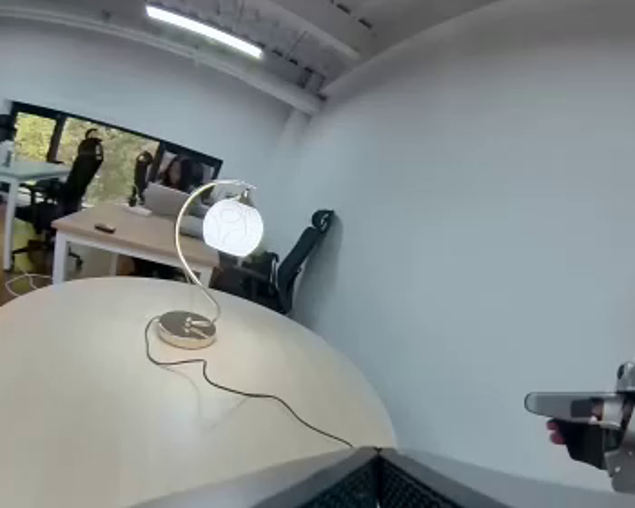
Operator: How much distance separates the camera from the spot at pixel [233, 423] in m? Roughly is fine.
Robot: 0.4m.
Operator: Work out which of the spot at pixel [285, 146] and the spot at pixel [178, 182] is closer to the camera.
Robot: The spot at pixel [178, 182].
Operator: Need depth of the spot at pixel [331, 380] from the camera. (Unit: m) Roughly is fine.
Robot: 0.7m.
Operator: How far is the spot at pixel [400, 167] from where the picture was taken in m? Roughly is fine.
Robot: 1.5m.
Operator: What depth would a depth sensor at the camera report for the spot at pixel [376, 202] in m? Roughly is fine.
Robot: 1.6m.
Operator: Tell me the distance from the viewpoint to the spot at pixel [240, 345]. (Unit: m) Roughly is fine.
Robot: 0.7m.
